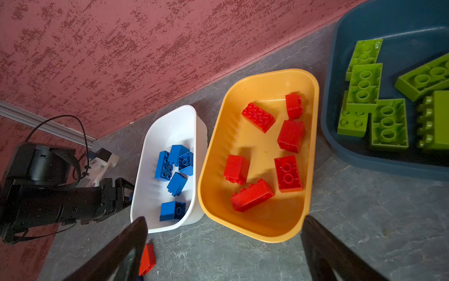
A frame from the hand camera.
How do I reposition the tool tip sideways and up or down so it's aimed at the teal tub at pixel [364, 19]?
Answer:
235 millimetres to the right, 131 millimetres up
Along the line the hand is pointing, how far ahead of the fingertips does the teal tub at pixel [364, 19] lie?
Answer:
242 millimetres
